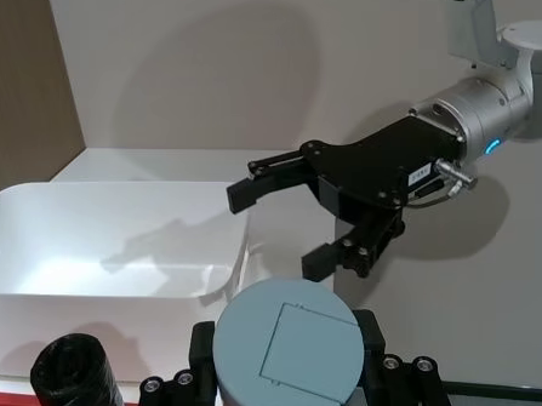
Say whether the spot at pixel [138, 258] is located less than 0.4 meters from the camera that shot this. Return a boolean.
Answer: false
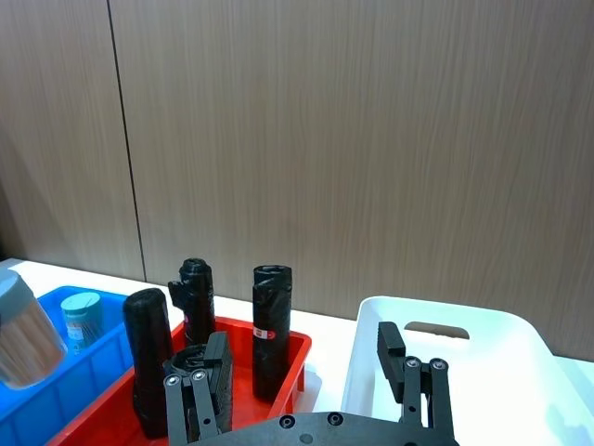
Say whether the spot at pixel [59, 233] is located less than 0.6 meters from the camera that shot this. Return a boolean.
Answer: false
